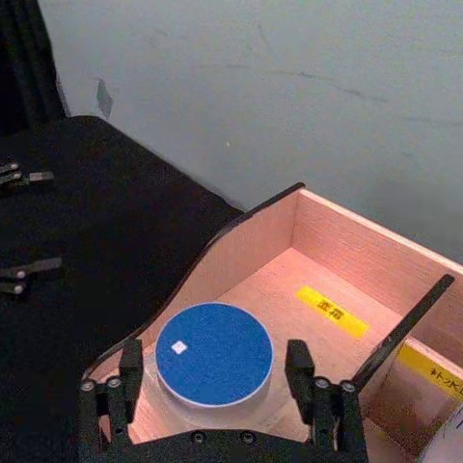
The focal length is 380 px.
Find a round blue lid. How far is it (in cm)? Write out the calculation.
Pixel: (213, 353)
Endpoints: (155, 354), (272, 354)
Size in the image = 272 - 155 = 117 px
Physical size ≈ 4.6 cm
Depth = focal length * physical size / size in the image = 380 * 4.6 / 117 = 14.9 cm
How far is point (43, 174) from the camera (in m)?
0.29
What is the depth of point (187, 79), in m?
0.46
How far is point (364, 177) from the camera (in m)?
0.32
